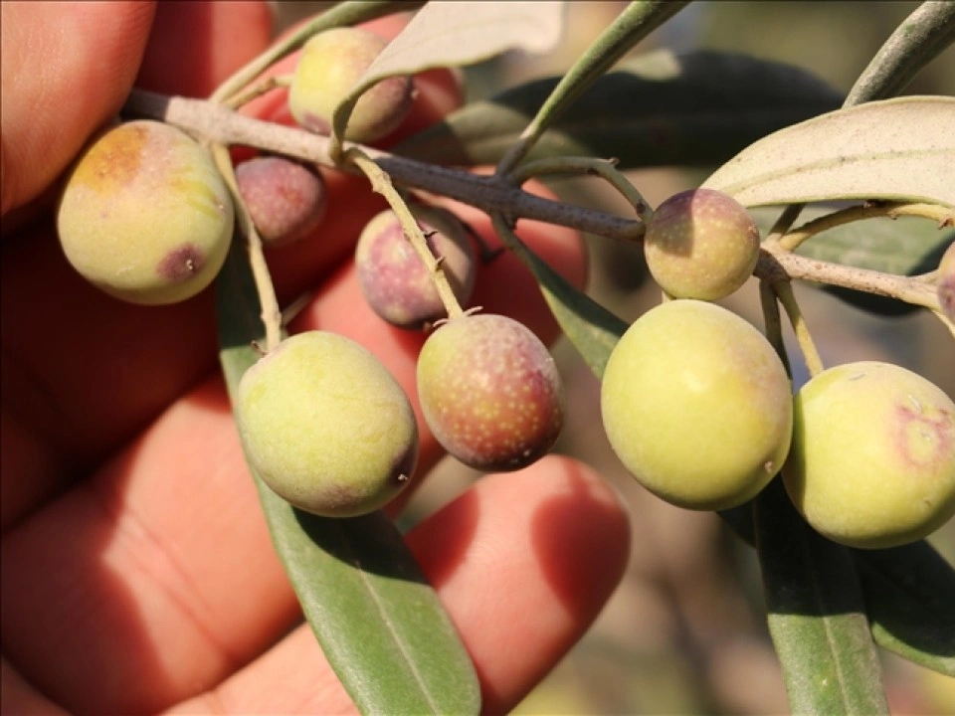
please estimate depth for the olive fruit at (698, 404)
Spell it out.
five inches

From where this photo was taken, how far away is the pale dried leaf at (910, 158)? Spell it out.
five inches

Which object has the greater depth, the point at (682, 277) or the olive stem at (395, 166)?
the olive stem at (395, 166)

